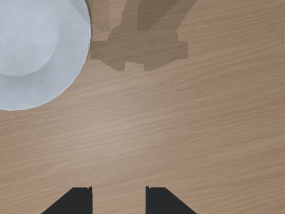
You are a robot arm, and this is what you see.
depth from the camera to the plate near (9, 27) I'd say 367 millimetres.
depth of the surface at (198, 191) I'd say 424 millimetres.
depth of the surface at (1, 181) I'd say 397 millimetres.
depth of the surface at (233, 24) I'd say 397 millimetres.
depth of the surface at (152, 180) I'd say 416 millimetres.
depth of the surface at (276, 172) I'd say 431 millimetres.
